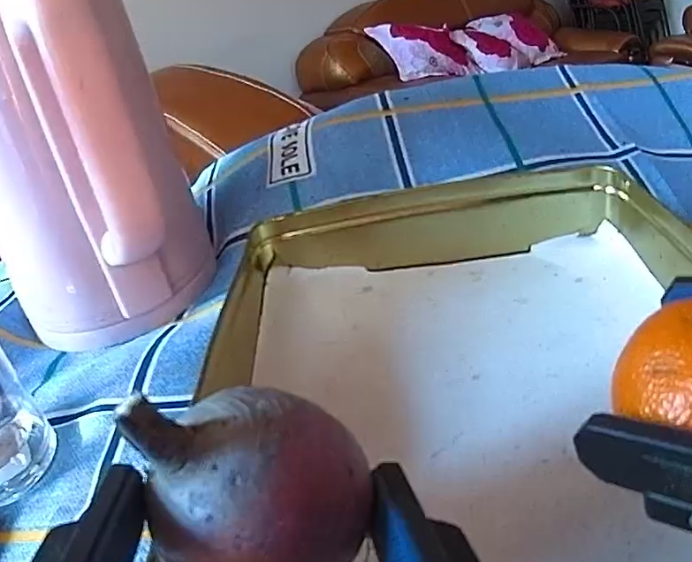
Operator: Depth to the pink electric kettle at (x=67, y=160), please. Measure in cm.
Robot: Approx. 22.7cm.
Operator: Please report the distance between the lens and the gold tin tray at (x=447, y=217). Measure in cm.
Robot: Approx. 27.8cm.
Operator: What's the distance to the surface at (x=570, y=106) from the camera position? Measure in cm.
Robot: Approx. 37.6cm.
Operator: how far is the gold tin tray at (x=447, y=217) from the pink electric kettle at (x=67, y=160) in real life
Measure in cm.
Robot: Approx. 19.1cm.
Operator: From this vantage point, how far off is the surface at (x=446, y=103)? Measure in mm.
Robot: Approx. 392mm.
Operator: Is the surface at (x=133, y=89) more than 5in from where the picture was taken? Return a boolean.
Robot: True
